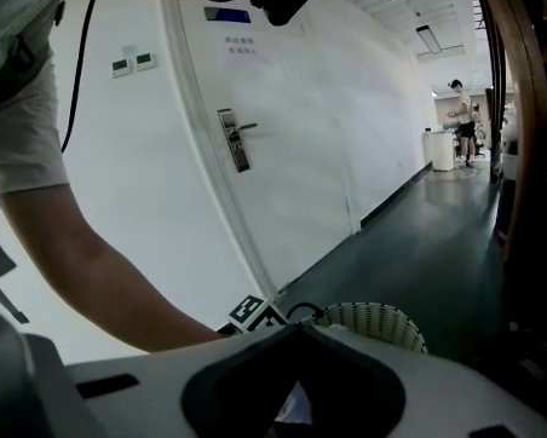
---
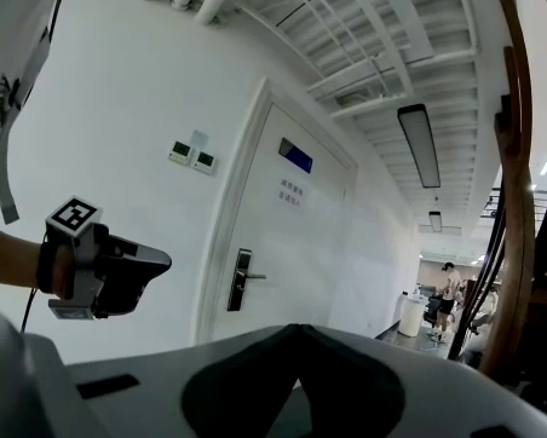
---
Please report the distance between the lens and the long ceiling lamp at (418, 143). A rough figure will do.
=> I'd estimate 1164 millimetres.
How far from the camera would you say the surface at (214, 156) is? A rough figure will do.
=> Roughly 845 millimetres.
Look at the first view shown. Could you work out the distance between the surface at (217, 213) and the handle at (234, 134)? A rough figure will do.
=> That's roughly 416 millimetres.
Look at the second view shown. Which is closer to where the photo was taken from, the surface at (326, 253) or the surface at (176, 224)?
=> The surface at (176, 224), it seems.
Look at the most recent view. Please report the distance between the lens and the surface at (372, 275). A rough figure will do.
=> The depth is 1927 millimetres.
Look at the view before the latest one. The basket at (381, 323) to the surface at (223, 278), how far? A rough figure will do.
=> roughly 800 millimetres
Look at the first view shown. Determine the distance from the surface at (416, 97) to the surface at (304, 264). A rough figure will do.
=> I'd say 3575 millimetres.
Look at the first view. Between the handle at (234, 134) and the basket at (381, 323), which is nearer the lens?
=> I'd say the basket.
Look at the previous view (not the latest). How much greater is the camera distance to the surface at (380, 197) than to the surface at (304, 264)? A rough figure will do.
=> The surface at (380, 197) is 493 millimetres farther back.
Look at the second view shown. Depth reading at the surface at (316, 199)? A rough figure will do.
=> It's 1275 millimetres away.
